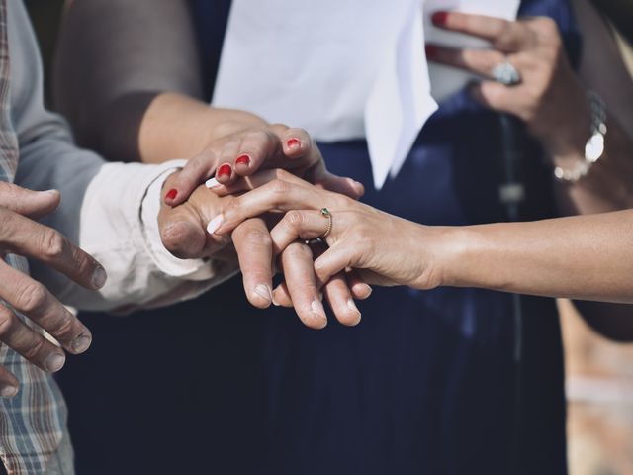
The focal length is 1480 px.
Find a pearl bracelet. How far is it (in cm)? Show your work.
Position in the image: (590, 143)
Edge pixels: (574, 182), (603, 101)
Apparent size = √((603 - 574)² + (182 - 101)²) = 86 px
Physical size ≈ 6.0 cm
Depth = focal length × physical size / apparent size = 1480 × 6.0 / 86 = 103.3 cm
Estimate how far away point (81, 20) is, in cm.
105.9
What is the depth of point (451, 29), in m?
1.012
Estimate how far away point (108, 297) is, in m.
0.942
